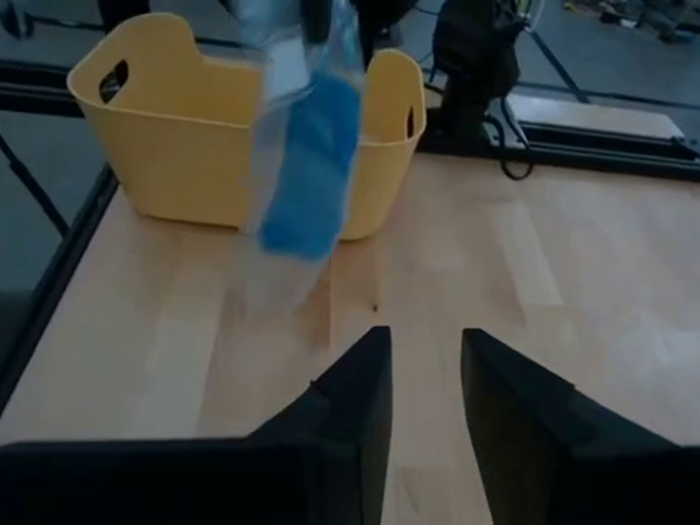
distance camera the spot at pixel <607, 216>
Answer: Approximately 20.6 inches.
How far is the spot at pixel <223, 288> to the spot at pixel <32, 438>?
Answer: My estimate is 6.2 inches.
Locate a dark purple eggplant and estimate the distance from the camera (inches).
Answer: I can't tell, because I don't see any dark purple eggplant.
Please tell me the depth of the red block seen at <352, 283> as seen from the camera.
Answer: This photo doesn't show any red block.
